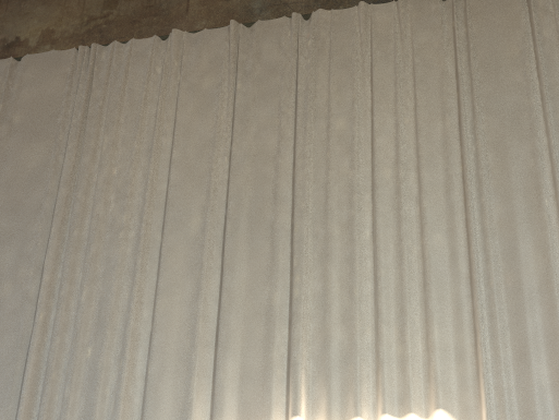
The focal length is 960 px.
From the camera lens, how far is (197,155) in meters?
8.62

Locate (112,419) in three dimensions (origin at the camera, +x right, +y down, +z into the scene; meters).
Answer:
(-1.25, 1.55, 7.13)

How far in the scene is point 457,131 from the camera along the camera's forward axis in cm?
810

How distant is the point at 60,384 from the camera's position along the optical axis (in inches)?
295

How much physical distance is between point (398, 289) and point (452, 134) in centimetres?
155

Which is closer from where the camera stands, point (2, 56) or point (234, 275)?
point (234, 275)

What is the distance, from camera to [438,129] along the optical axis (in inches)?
320

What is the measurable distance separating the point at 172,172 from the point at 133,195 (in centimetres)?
39

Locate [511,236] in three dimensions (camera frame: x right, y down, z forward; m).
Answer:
(1.76, 0.19, 7.29)

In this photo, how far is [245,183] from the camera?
8266 mm

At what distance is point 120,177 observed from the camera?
28.4 feet

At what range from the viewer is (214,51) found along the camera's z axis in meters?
9.38

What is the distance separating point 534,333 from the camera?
672 centimetres

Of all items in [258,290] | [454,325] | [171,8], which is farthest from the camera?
[171,8]

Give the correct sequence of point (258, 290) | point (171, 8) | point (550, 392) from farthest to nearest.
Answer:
point (171, 8)
point (258, 290)
point (550, 392)

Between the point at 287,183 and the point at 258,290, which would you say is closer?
the point at 258,290

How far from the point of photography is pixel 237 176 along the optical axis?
328 inches

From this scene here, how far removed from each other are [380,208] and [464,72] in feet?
5.29

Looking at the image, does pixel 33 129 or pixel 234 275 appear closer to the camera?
pixel 234 275

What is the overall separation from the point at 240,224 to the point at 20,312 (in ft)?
6.33

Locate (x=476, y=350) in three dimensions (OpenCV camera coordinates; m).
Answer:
(1.41, 0.99, 6.75)

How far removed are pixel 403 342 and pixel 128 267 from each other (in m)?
2.47

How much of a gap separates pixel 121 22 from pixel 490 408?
19.0 feet
